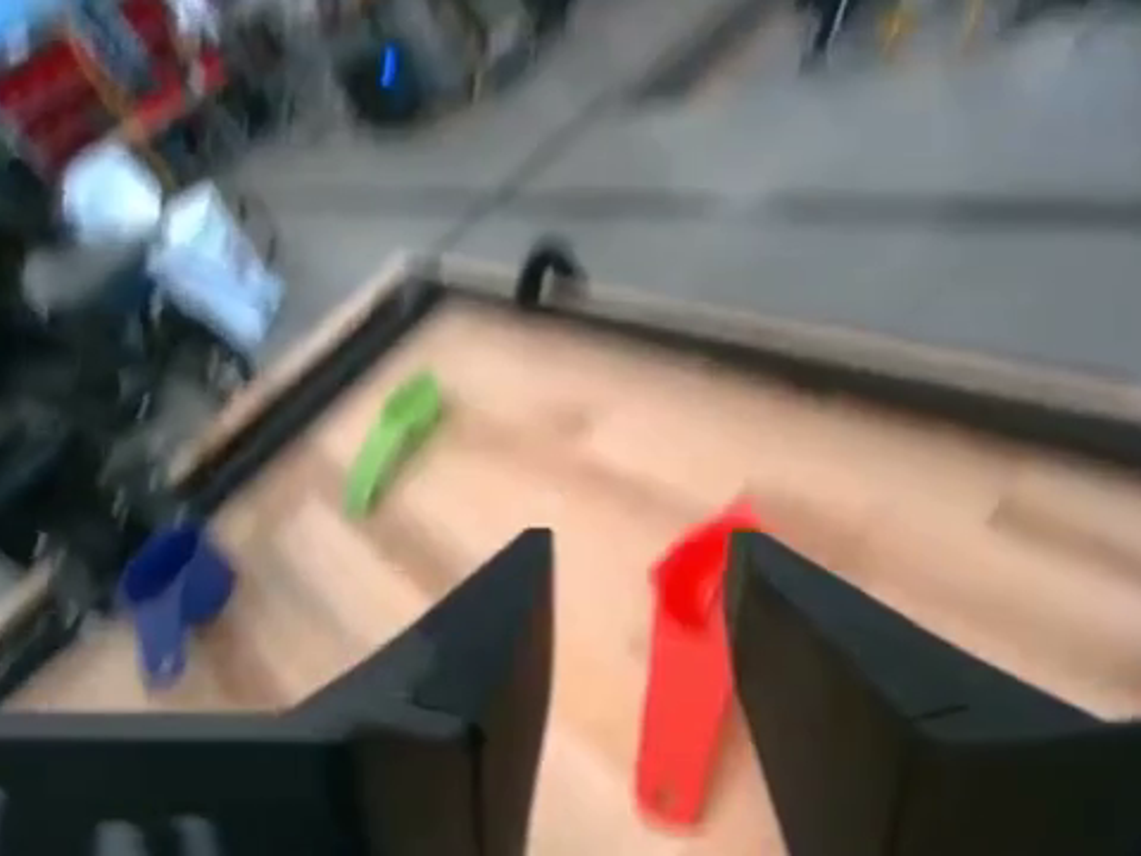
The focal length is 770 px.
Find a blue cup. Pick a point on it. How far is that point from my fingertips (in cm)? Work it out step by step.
Where the fingertips would meet: at (646, 569), depth ≈ 10.9 cm
Blue cup: at (167, 593), depth ≈ 53.0 cm
Ahead = object depth − fingertip depth = 53.0 − 10.9 = 42.1 cm
Right of the fingertips ≈ -29.1 cm
Down from the fingertips ≈ 8.9 cm
Distance = √(ahead² + right² + down²) = √(42.1² + (-29.1)² + 8.9²) = 51.9 cm
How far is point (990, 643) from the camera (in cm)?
30.3
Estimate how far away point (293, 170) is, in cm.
528.5
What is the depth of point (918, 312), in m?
1.903
